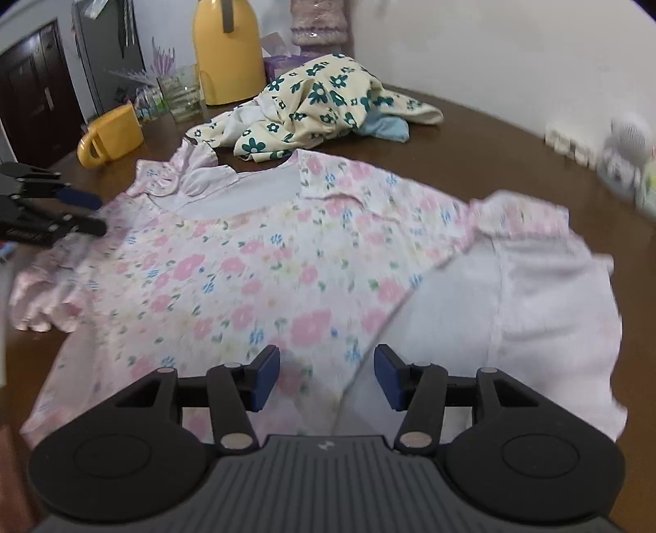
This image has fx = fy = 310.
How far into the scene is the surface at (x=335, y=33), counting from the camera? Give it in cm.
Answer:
Somewhere near 52.9 centimetres.
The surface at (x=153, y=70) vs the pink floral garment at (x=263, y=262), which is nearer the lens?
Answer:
That would be the pink floral garment at (x=263, y=262).
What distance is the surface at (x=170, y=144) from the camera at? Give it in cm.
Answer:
42.0 centimetres, roughly.
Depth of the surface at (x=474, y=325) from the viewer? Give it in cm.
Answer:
Roughly 17.2 centimetres from the viewpoint.
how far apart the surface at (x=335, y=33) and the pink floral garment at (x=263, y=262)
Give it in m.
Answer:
Roughly 0.625 metres in a straight line.
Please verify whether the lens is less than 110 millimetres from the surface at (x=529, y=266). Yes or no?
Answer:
No
